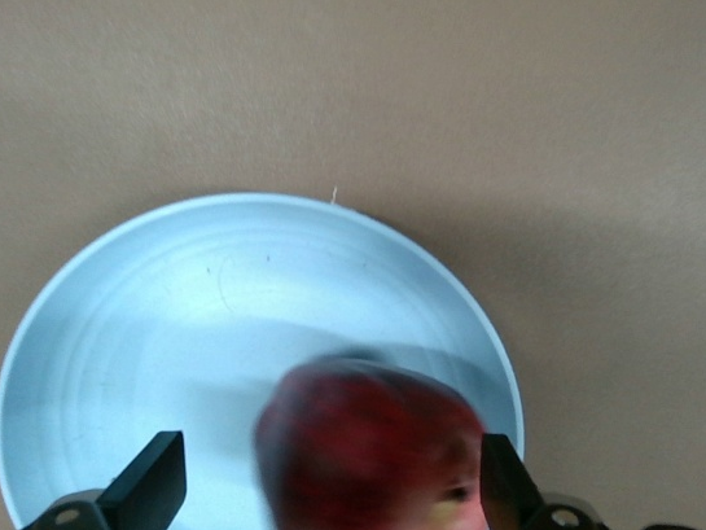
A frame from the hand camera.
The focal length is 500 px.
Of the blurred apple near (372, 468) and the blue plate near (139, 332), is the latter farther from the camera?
Yes
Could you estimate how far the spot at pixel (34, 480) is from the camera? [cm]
Around 19.1 cm.
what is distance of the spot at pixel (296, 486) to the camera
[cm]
Approximately 15.2 cm.
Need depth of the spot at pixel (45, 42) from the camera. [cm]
18.8 cm.
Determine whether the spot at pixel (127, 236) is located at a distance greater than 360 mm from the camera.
No
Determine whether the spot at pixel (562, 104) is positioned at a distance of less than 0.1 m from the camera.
No
